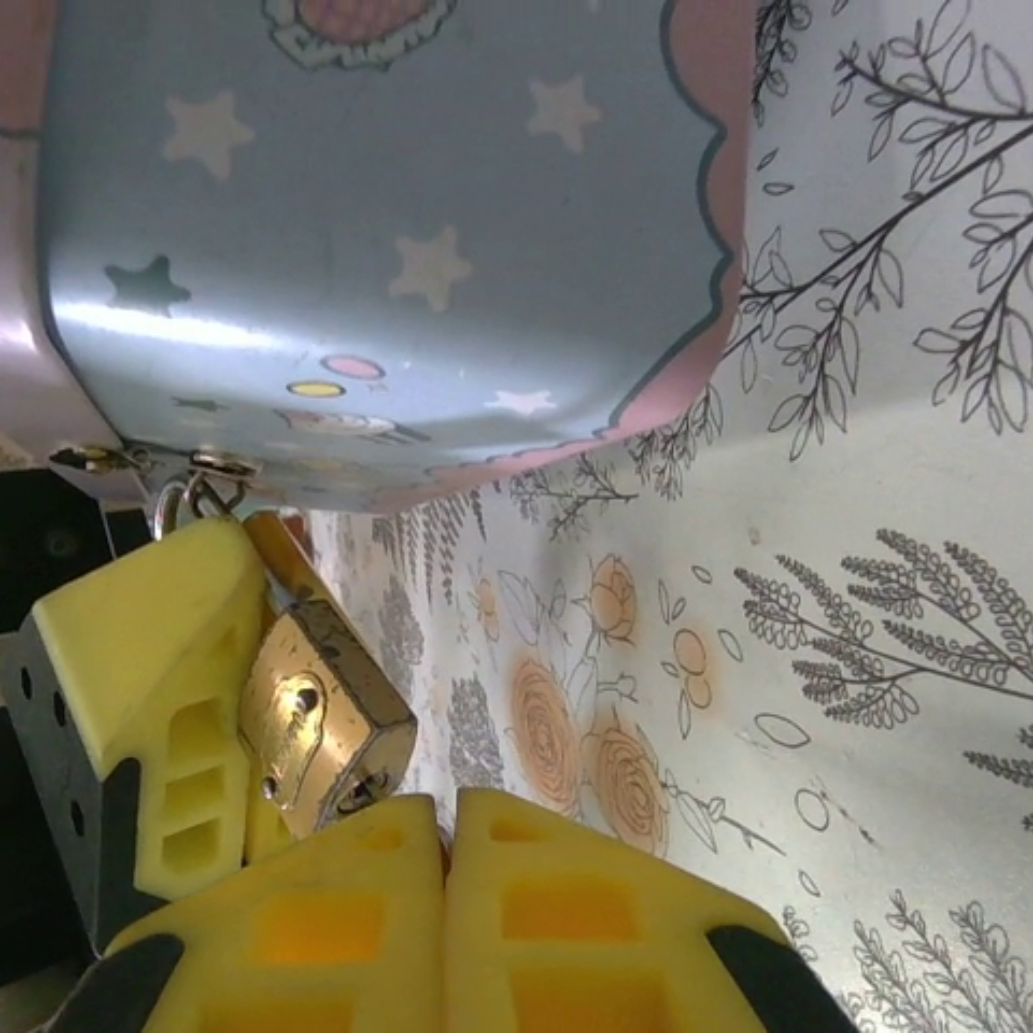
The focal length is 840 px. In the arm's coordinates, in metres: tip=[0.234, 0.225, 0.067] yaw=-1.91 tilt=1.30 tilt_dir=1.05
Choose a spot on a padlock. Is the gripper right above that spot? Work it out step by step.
Padlock: pixel (328, 730)
Where the gripper would land: (855, 755)
Error right in the image ≈ -0.026 m
Error up in the image ≈ 0.001 m
Image right, in the arm's axes = (cos(yaw), sin(yaw)) = (cos(-1.91), sin(-1.91)) = (-0.333, -0.943)
Image up, in the arm's axes = (-sin(yaw), cos(yaw)) = (0.943, -0.333)
Move = error right * image right + error up * image up = -0.026 * (-0.333, -0.943) + 0.001 * (0.943, -0.333) = (0.010, 0.024) m
Goal = tip + move = (0.234, 0.225) + (0.010, 0.024) = (0.244, 0.249) m
Distance to move = sqrt(0.010^2 + 0.024^2) = 0.026 m
Lined up (within 0.02 m)? 0.026 >= 0.02, so no
